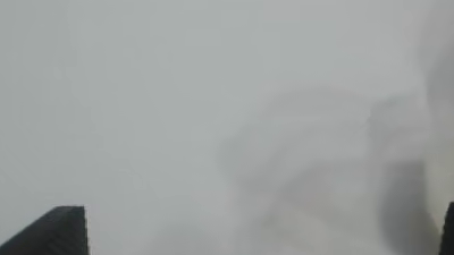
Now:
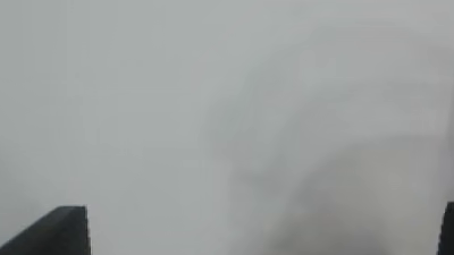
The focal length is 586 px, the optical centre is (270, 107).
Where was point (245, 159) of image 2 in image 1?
[248, 185]
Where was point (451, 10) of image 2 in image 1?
[396, 86]
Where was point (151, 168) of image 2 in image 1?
[179, 190]
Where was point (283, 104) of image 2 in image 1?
[275, 148]
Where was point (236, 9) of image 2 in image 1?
[242, 78]
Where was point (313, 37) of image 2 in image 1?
[298, 101]
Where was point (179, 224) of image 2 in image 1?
[201, 229]
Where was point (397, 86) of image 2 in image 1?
[356, 138]
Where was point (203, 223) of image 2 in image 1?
[218, 229]
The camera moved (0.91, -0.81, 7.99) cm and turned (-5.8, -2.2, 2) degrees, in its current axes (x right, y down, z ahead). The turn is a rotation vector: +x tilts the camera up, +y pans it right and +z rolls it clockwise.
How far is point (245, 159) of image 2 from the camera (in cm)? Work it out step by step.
Same point in image 1: (248, 185)
Lens distortion: small
Without the rotation = (248, 185) rotated by (5.8, 2.2, -2) degrees = (272, 126)
Parallax in y = 126 - 159 = -33 px
Pixels from centre = 126 - 107 = 19 px
Depth = (focal length · move down - pixels from centre · move ahead) / parallax = (586 · (-0.81) - 19 · 7.99) / (-33) = (-474.66 - 151.81) / (-33) = -626.47 / (-33) = 19.0 cm
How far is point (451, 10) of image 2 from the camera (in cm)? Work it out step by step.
Same point in image 1: (396, 86)
Lens distortion: small
Without the rotation = (396, 86) rotated by (5.8, 2.2, -2) degrees = (419, 21)
Parallax in x = 419 - 451 = -32 px
Pixels from centre = 419 - 270 = 149 px
Depth = (focal length · move right - pixels from centre · move ahead) / parallax = (586 · 0.91 - 149 · 7.99) / (-32) = (533.26 - 1190.51) / (-32) = -657.25 / (-32) = 20.5 cm
